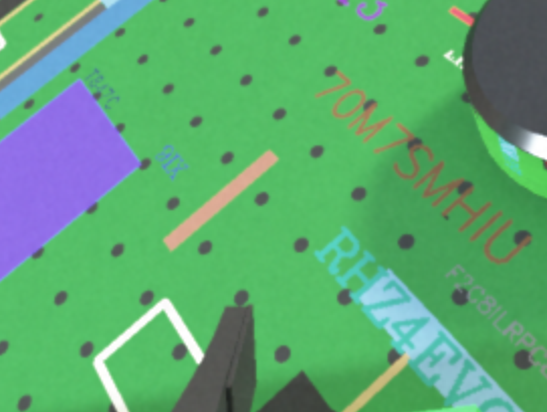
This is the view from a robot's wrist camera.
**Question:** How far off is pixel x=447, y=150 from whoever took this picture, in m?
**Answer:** Approx. 0.250 meters.

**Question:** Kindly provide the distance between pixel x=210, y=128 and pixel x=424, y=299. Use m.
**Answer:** Approx. 0.118 meters.

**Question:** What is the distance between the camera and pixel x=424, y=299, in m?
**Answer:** Approx. 0.229 meters.

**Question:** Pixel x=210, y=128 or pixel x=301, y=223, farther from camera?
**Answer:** Pixel x=210, y=128.

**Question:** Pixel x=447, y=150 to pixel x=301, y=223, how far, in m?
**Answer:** Approx. 0.057 meters.

